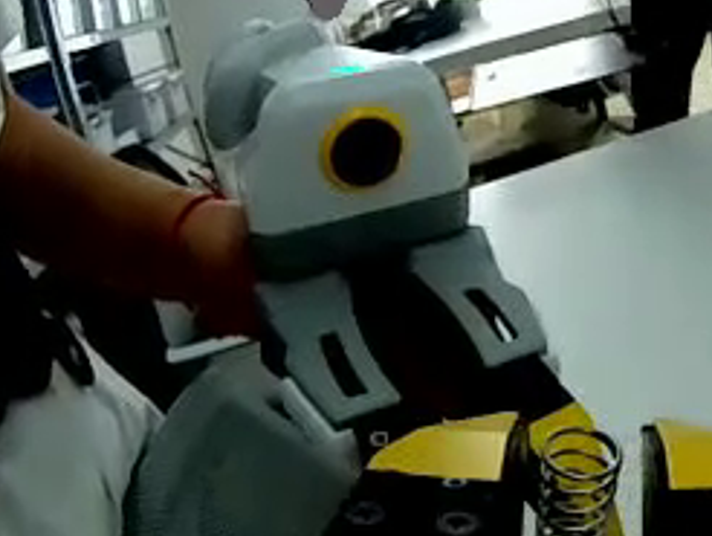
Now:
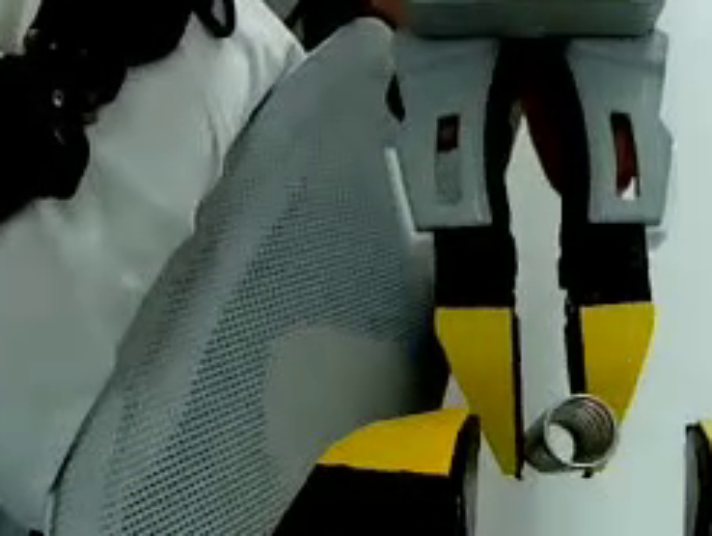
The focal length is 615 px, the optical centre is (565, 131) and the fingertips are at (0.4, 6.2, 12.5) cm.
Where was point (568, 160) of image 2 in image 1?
[446, 343]
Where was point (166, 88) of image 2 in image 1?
[48, 424]
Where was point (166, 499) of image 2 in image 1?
out of view
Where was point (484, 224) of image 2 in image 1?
[395, 402]
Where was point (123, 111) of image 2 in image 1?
[13, 437]
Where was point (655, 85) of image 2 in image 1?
[490, 261]
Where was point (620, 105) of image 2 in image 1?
[470, 284]
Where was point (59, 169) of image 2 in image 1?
out of view
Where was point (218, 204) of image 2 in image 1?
out of view
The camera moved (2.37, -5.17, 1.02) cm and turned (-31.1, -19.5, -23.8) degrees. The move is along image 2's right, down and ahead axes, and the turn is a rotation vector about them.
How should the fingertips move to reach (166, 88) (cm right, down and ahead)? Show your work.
Same point in image 1: (48, 424)
Lens distortion: too large to triangulate
Depth by eye ≈ 21.4 cm
Right of the camera ≈ -16.4 cm
Down from the camera ≈ -1.8 cm
From the fingertips = (right, down, depth) − fingertips = (-16.4, -1.8, 21.4) − (0.4, 6.2, 12.5) = (-16.8, -8.0, 8.9) cm
Is that point where the fingertips would close? no
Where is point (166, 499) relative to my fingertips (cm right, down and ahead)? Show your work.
Same point in image 1: out of view, so can't triangulate
Depth by eye ≈ 19.5 cm
Right of the camera ≈ -17.8 cm
Down from the camera ≈ 16.5 cm
From the fingertips = (right, down, depth) − fingertips = (-17.8, 16.5, 19.5) − (0.4, 6.2, 12.5) = (-18.2, 10.3, 7.0) cm
Is that point where the fingertips would close? no
